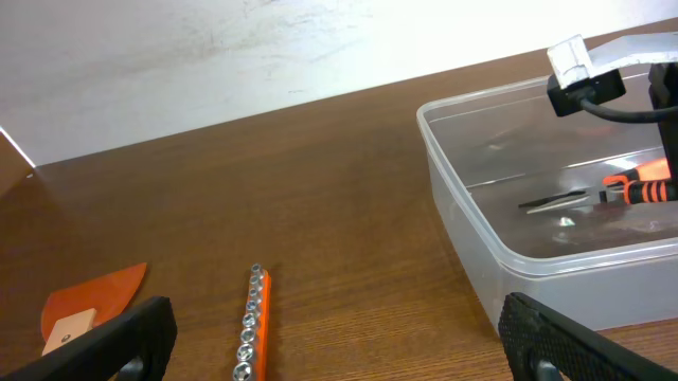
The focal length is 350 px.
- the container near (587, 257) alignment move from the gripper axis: Right by 11.9 centimetres, down by 2.8 centimetres
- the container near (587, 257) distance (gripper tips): 13.8 centimetres
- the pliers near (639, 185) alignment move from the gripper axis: Right by 24.1 centimetres, down by 4.5 centimetres
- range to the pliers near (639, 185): 27.5 centimetres
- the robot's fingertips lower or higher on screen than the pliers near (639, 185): Lower
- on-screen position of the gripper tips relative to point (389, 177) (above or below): Below
